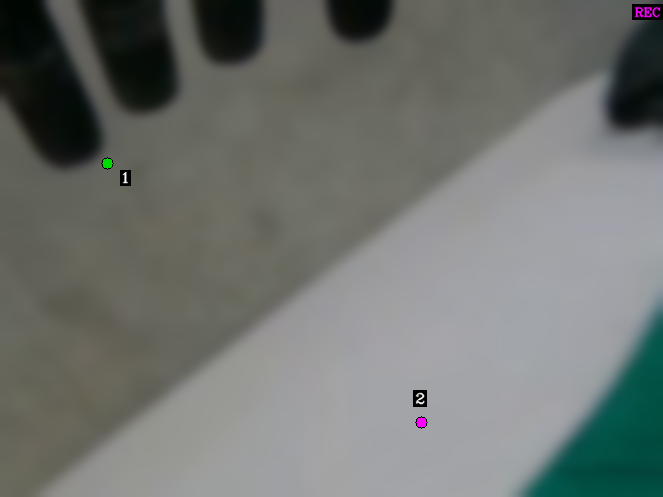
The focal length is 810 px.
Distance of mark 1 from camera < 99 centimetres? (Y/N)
Y
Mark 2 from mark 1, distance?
roughly 39.8 centimetres
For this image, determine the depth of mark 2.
roughly 38.8 centimetres
